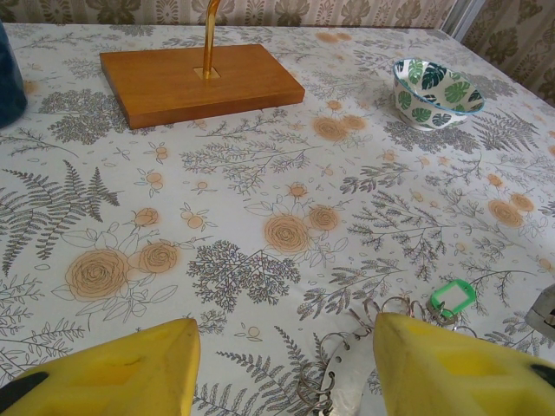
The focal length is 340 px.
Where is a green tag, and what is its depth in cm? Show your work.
Position in the image: (457, 295)
Edge pixels: (445, 286), (461, 309)
Size in pixels = √((461 - 445)² + (309 - 286)²) = 28 px
Real size ≈ 2.2 cm
Distance from the camera = focal length · real size / size in pixels = 340 · 2.2 / 28 = 26.7 cm
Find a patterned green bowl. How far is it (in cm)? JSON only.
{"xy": [453, 95], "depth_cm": 46.4}
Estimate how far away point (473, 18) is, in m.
0.741
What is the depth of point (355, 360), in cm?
23.5
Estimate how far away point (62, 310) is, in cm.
21.5
